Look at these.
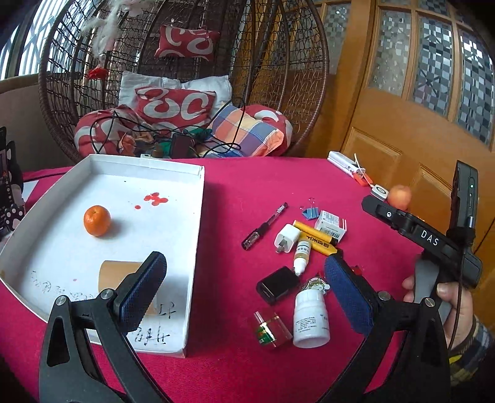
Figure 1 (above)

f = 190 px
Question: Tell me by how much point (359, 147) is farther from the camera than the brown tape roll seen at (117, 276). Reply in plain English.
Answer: Looks like 20.0 inches.

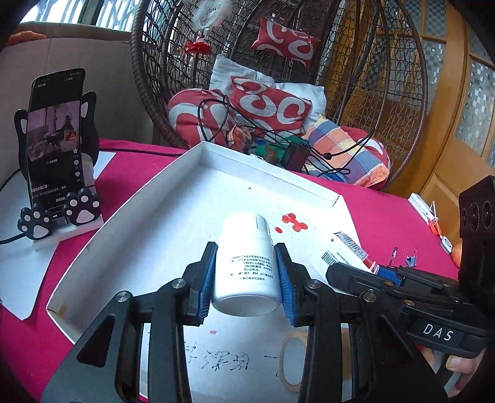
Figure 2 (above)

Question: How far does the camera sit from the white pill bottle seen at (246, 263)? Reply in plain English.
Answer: Roughly 3.4 inches.

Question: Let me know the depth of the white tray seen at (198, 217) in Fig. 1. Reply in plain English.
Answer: 8.7 inches.

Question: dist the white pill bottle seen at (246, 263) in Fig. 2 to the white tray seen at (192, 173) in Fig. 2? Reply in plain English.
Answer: 8.6 inches

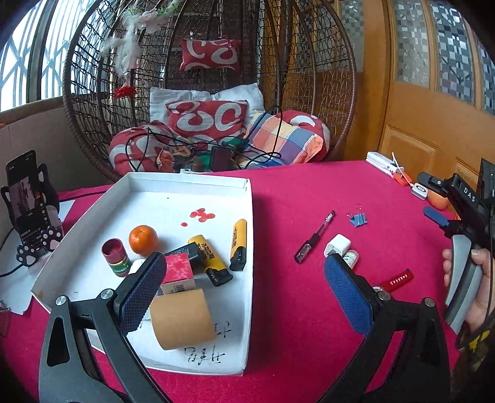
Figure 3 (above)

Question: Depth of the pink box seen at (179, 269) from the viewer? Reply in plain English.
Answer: Approximately 6.1 inches.

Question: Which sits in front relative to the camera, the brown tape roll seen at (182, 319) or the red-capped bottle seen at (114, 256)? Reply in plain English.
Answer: Pretty sure it's the brown tape roll.

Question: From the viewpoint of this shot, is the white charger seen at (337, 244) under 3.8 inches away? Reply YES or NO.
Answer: NO

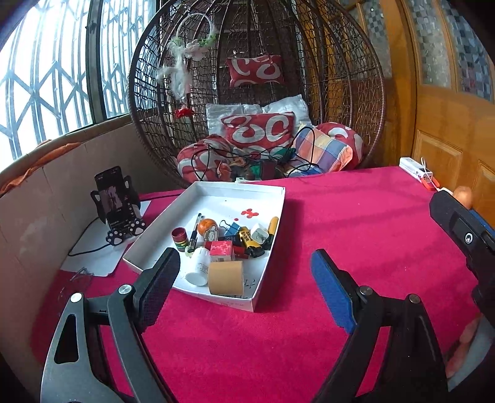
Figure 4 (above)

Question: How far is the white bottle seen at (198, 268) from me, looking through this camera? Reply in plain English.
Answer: Looks like 10.6 inches.

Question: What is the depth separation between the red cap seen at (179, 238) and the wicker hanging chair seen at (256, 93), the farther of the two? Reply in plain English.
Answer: Roughly 26.9 inches.

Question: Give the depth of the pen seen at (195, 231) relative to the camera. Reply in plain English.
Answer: The depth is 14.3 inches.

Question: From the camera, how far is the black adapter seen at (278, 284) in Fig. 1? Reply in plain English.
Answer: I'd say 7.5 inches.

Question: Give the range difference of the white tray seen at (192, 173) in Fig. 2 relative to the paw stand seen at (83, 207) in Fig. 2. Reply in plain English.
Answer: Roughly 5.7 inches farther from the camera.

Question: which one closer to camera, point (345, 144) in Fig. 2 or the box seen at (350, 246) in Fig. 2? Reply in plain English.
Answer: The box seen at (350, 246) in Fig. 2.

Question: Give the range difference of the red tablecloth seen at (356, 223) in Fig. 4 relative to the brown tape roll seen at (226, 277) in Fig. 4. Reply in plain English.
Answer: Around 4.6 inches deeper.

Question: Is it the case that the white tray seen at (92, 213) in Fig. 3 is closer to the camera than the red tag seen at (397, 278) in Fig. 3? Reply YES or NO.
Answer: NO

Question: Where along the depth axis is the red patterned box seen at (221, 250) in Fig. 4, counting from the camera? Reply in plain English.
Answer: The red patterned box seen at (221, 250) in Fig. 4 sits about 11.1 inches away.

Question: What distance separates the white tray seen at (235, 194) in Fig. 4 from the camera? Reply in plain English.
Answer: 19.5 inches, roughly.

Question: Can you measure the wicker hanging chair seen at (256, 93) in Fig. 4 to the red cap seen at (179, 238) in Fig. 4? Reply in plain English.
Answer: 39.9 inches

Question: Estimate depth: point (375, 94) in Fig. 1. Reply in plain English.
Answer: 20.1 inches.

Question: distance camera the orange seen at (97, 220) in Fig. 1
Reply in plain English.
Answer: 7.2 inches from the camera.

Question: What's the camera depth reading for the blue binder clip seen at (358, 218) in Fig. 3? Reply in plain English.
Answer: The camera is 11.7 inches from the blue binder clip seen at (358, 218) in Fig. 3.

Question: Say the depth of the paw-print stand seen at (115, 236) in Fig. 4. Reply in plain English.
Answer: Depth: 13.6 inches.

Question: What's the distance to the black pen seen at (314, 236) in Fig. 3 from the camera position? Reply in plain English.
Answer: I'd estimate 10.4 inches.

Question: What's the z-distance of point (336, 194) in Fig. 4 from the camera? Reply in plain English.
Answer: Around 18.3 inches.

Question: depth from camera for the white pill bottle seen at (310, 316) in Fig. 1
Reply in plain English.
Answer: Somewhere near 5.8 inches.

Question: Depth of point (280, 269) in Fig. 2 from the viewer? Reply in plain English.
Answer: Its depth is about 3.7 inches.

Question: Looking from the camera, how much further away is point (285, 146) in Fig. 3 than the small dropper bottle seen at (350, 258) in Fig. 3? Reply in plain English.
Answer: Point (285, 146) in Fig. 3 is farther by 13.8 inches.

